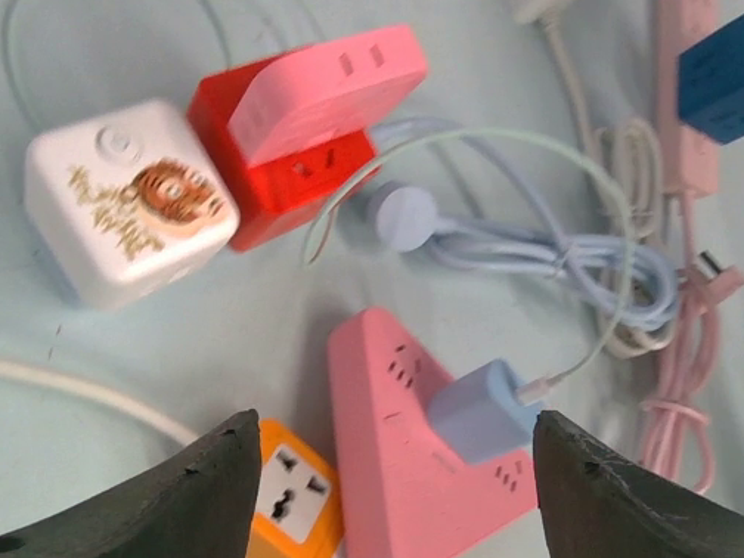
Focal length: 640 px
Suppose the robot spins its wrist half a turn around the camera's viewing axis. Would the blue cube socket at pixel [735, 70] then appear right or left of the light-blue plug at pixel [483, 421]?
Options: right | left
left
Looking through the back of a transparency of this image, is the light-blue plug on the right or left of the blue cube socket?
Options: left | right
right
